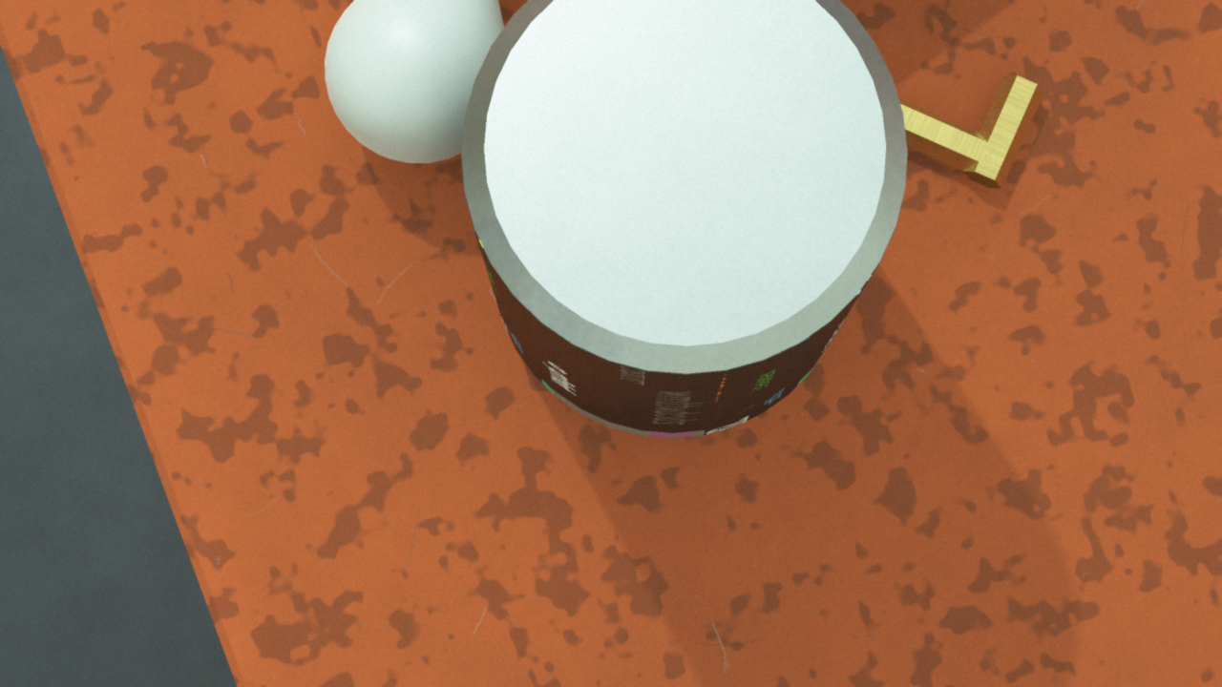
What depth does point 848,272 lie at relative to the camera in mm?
391

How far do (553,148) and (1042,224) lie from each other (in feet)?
0.489

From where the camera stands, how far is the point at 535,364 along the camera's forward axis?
1.544ft

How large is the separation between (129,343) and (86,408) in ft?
2.887

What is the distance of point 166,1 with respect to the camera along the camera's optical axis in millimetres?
510

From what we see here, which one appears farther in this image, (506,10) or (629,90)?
(506,10)

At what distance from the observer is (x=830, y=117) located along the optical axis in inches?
15.50

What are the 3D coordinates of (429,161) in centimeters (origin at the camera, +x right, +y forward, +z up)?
(-3.7, 48.7, 3.7)

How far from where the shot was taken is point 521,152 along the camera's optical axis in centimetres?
39.3

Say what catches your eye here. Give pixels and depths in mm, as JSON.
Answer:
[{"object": "can", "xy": [681, 198], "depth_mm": 392}]

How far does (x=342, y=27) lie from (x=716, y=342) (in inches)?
5.16

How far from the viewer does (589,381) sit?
431 millimetres

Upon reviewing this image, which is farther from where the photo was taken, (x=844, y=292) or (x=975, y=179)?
(x=975, y=179)

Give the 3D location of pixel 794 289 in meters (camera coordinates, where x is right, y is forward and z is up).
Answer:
(0.030, 0.390, 0.009)

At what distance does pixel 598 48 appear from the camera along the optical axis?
39.5cm

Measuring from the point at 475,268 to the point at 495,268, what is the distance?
108mm

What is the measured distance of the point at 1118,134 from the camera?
506mm
